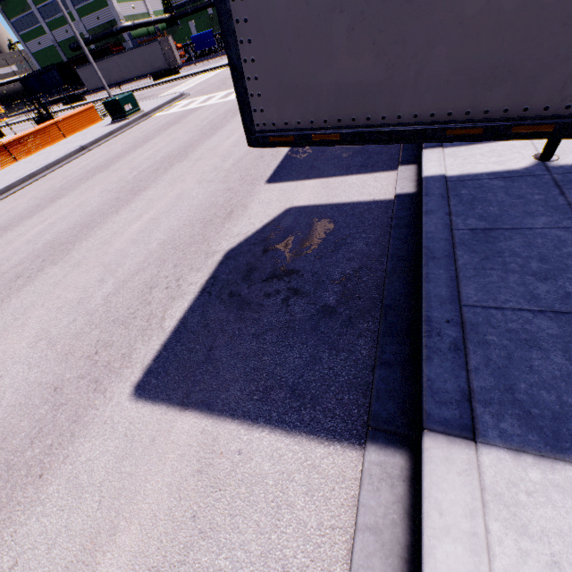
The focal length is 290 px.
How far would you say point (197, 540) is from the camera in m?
2.16

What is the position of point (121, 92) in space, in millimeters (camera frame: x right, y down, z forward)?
(-20324, -23849, 35250)

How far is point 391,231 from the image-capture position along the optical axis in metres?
4.11

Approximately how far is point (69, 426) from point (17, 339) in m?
2.41

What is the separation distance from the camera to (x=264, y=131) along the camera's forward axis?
2695 mm

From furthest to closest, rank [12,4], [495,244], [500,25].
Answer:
[12,4] > [495,244] > [500,25]

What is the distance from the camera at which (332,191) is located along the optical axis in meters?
5.51

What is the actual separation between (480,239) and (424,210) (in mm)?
861

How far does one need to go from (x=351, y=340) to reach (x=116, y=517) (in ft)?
8.58

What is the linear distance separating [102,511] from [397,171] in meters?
6.34

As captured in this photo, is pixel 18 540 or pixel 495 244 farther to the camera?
pixel 495 244

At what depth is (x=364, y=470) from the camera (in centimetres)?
217

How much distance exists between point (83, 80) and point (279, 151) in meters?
48.9

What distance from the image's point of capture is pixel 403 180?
506cm

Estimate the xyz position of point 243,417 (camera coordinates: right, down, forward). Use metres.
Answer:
(-0.41, 1.27, 2.75)

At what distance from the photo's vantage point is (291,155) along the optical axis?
735 cm

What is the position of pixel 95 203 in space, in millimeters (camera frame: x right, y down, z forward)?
(-5556, -2407, 8328)

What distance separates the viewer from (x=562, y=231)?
10.2ft

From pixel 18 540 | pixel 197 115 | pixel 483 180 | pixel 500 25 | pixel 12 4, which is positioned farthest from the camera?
pixel 12 4

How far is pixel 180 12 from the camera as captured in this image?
179ft

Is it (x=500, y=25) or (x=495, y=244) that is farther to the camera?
(x=495, y=244)

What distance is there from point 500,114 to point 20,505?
5.24 m
